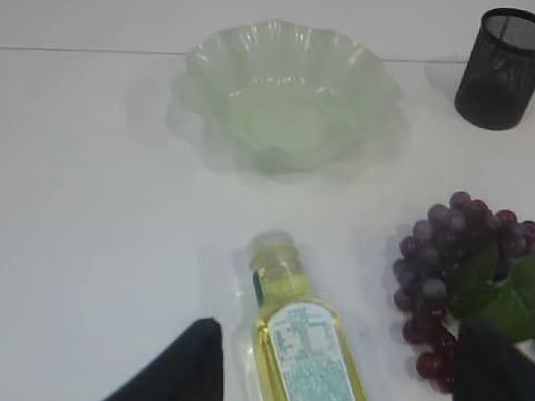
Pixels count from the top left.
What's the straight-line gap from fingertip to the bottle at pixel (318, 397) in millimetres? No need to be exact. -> approx 227 millimetres
